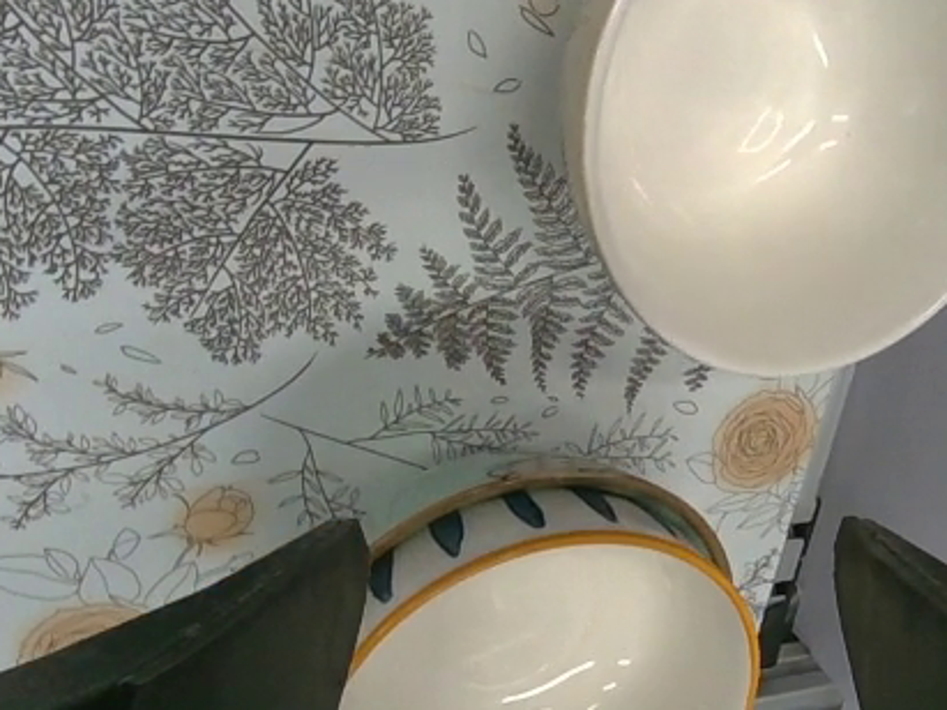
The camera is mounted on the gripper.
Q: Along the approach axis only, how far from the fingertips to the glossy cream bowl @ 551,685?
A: 27 mm
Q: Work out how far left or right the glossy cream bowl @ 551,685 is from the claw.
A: left by 14 mm
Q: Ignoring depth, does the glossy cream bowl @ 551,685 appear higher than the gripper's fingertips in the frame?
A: no
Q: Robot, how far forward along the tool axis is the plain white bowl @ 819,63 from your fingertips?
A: 151 mm
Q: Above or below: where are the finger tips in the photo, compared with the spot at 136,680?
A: above
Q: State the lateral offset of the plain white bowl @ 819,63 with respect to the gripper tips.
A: right by 58 mm
